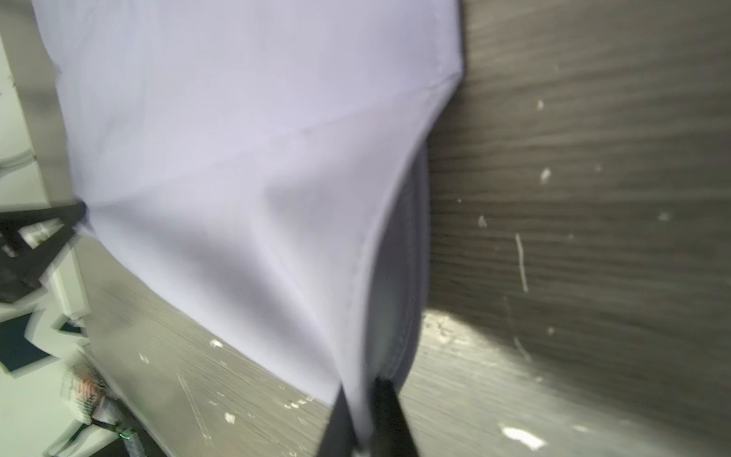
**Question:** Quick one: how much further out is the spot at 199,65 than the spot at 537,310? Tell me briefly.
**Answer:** Something like 0.041 metres.

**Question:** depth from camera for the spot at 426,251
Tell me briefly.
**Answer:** Approximately 0.112 metres.

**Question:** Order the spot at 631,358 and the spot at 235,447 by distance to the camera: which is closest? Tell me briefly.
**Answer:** Should be the spot at 631,358.

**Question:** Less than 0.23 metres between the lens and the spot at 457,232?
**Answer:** Yes.

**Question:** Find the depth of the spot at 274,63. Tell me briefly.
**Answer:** Around 0.107 metres.

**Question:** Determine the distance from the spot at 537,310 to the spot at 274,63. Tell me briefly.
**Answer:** It comes to 0.114 metres.

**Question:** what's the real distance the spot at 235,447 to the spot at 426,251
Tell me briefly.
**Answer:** I get 0.258 metres.

